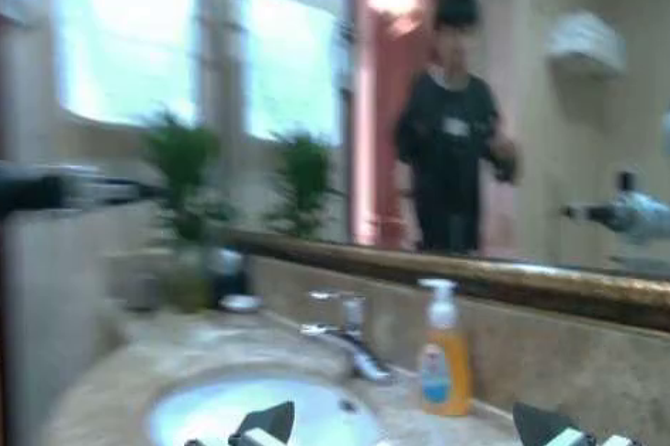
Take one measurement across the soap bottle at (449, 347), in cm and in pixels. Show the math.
True size ~ 6.7 cm
Edges: (424, 347), (466, 347)
Size in pixels = 466 - 424 = 42 px
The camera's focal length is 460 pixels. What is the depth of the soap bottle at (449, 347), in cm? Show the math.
Depth = focal length * true size / size in pixels = 460 * 6.7 / 42 = 73.4 cm
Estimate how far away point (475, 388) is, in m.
0.771
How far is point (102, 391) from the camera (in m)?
0.793
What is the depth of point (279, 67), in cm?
180.5
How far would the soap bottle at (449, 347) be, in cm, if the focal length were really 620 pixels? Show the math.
Depth = focal length * true size / size in pixels = 620 * 6.7 / 42 = 98.9 cm
